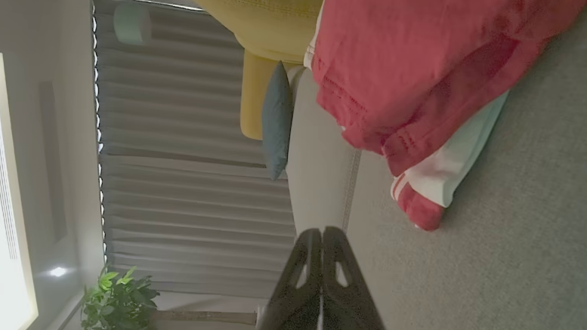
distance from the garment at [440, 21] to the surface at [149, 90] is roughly 397 cm
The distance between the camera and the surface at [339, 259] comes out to 9 cm.
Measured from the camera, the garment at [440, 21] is 16 cm away.
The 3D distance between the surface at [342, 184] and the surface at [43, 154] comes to 362 cm.
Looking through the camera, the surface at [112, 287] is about 348 cm away.
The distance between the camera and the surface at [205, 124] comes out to 390 cm.
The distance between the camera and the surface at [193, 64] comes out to 376 cm.
